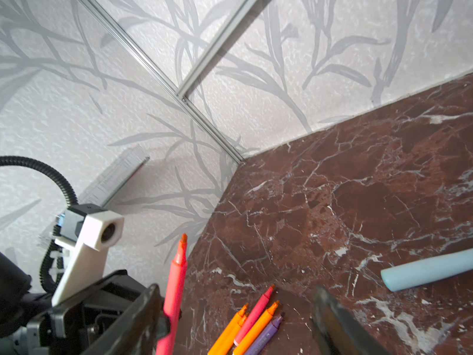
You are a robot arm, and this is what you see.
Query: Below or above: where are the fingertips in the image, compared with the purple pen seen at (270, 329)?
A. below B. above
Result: B
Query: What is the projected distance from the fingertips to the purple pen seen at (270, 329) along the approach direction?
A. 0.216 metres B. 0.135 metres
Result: B
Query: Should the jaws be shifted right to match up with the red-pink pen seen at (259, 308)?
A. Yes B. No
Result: A
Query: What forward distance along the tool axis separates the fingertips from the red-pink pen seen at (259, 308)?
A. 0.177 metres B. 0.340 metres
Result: A
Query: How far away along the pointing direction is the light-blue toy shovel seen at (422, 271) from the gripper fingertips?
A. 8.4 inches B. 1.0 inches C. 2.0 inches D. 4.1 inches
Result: D
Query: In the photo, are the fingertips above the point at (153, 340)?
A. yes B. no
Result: A
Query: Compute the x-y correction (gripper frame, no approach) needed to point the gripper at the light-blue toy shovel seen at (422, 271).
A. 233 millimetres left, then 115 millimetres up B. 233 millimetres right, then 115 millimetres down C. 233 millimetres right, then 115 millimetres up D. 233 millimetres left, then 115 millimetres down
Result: B
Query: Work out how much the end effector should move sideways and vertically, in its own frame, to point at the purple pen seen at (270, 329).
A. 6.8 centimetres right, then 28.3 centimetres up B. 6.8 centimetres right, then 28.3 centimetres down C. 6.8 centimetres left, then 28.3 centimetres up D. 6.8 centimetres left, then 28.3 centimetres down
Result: B
